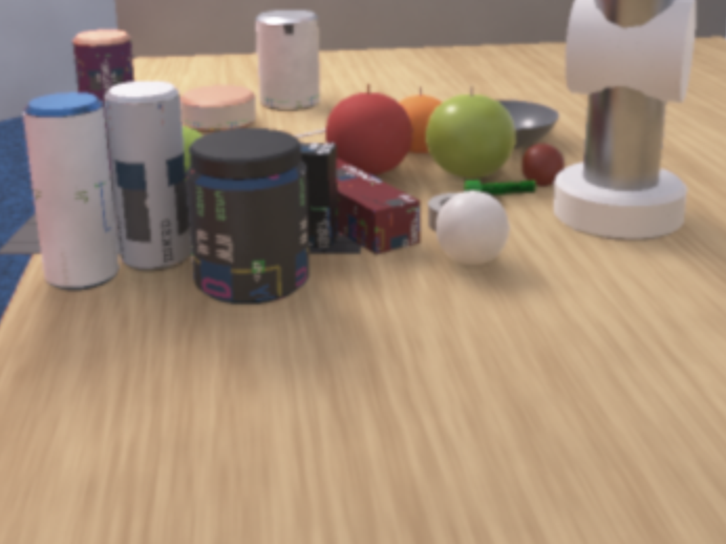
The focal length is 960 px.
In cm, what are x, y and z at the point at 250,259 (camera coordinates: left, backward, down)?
(7.6, -64.6, -1.0)

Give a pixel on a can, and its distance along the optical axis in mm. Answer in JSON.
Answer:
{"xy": [217, 108], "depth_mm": 1038}

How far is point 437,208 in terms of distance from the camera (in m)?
0.78

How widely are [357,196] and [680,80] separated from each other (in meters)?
0.26

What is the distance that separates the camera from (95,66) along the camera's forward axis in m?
0.86

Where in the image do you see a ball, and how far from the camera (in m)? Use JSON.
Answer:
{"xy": [473, 227], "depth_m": 0.690}

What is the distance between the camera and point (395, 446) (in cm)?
51.6

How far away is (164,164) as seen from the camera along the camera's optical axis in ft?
2.24

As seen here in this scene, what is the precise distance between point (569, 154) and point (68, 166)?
523 mm

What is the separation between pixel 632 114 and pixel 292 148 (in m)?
0.28

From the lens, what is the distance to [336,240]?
2.517ft

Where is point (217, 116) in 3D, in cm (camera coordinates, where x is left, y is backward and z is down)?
(16.1, -104.2, -17.2)

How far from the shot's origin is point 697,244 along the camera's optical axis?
75.4 cm

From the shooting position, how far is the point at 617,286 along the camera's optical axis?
0.69 meters

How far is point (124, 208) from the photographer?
0.70 m
